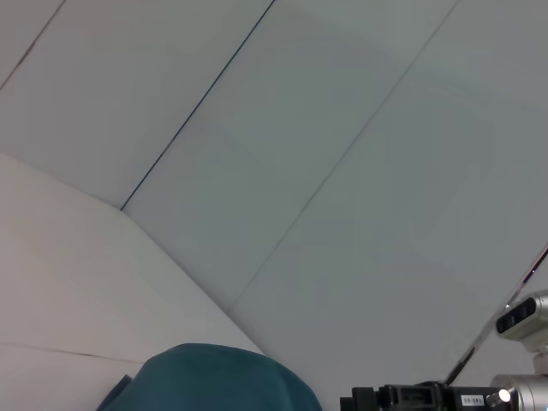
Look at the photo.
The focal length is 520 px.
| camera distance pixel (x=101, y=218) minus pixel (x=369, y=384) | 7.0 inches. |
| pixel (x=441, y=199) ↔ pixel (x=482, y=87) distance | 8.7 inches. |
| pixel (x=441, y=199)/pixel (x=276, y=197) farther from lens | Pixel (x=276, y=197). |
| measured depth of pixel (x=243, y=318) | 39.5 inches. |
| pixel (x=342, y=371) camera depth | 34.7 inches. |
| pixel (x=482, y=87) depth value | 37.0 inches. |
| spatial distance pixel (x=243, y=318) to pixel (x=369, y=384) | 10.7 inches. |
